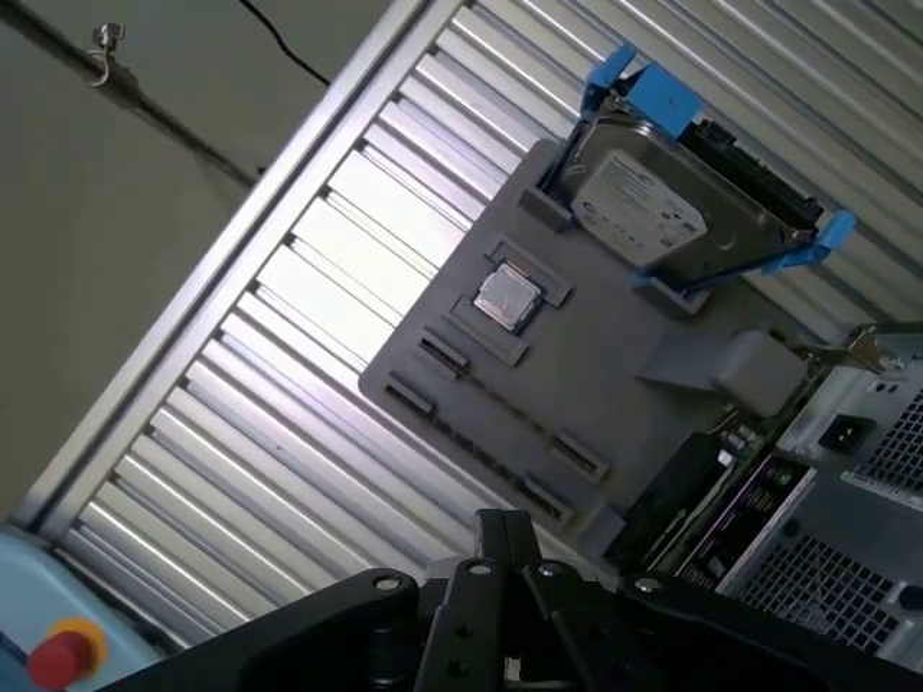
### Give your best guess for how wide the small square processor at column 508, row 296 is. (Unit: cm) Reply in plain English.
The small square processor at column 508, row 296 is roughly 3.5 cm across.

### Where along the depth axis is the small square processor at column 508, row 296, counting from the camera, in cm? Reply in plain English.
Measured from the camera, the small square processor at column 508, row 296 is 36.0 cm away.

